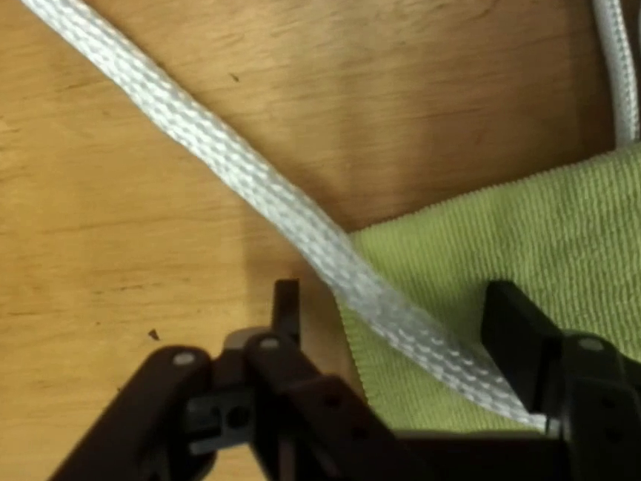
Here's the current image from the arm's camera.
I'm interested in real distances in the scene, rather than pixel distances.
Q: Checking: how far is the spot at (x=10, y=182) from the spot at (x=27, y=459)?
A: 115 millimeters.
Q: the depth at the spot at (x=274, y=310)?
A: 141 millimeters.
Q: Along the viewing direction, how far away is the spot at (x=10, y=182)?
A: 191 millimeters.
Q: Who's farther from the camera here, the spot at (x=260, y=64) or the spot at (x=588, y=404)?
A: The spot at (x=260, y=64).
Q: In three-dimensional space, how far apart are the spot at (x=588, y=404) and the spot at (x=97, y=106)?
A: 165 millimeters.
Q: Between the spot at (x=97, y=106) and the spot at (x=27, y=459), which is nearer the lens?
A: The spot at (x=97, y=106).
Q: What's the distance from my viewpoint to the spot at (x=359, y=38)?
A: 163 millimeters.
